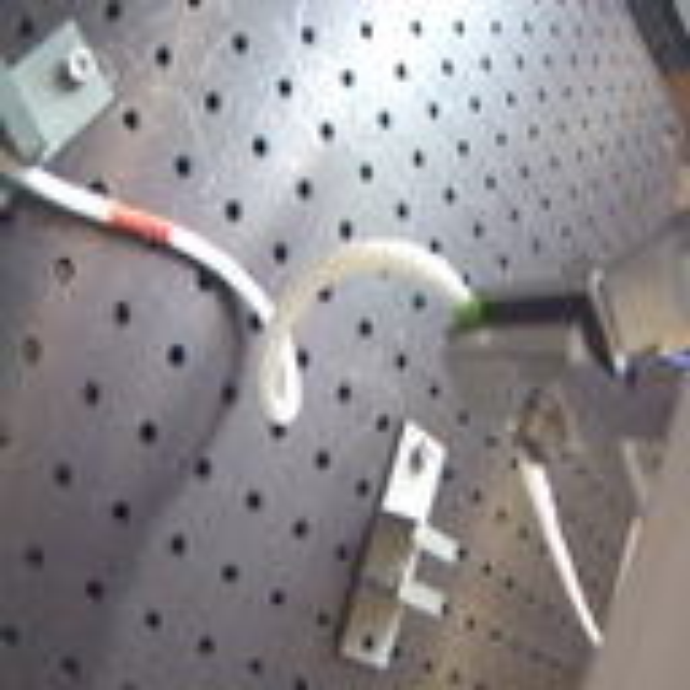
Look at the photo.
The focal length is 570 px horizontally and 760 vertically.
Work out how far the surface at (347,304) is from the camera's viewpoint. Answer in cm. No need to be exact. 25 cm
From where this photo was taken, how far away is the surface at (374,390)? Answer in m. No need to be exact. 0.26 m
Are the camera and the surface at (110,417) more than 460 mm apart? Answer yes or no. No
